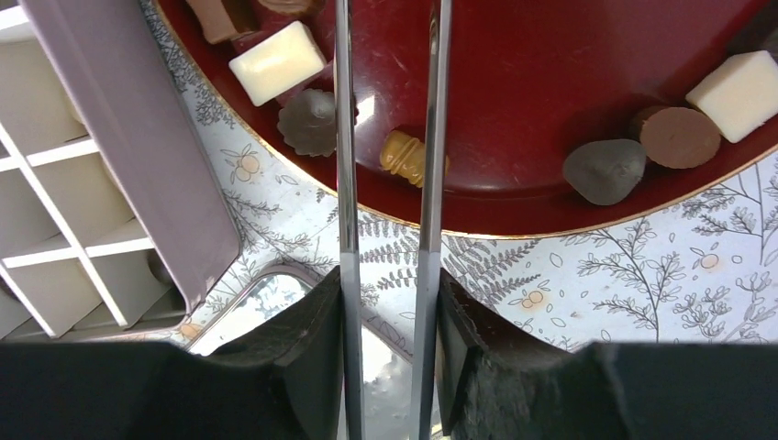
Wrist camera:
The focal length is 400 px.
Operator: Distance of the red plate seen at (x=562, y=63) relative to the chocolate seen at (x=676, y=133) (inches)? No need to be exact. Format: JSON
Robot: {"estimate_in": 2}
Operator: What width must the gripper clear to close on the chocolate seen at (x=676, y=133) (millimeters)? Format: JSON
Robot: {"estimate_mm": 36}
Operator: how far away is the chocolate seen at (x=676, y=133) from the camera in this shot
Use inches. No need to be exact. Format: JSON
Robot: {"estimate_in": 6}
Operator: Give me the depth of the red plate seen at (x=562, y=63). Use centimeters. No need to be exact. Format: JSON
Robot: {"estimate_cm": 17}
